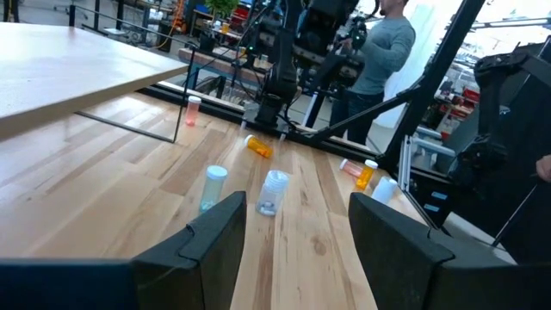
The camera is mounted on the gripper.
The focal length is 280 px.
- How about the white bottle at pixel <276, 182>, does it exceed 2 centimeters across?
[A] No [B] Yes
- B
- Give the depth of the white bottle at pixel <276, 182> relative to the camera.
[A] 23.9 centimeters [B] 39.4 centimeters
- B
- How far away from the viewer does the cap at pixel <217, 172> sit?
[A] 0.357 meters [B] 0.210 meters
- A
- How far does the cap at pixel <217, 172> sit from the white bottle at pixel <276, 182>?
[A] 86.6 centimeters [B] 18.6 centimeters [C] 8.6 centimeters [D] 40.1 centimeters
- C
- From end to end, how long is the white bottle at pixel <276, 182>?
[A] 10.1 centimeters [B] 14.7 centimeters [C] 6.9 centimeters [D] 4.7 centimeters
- C
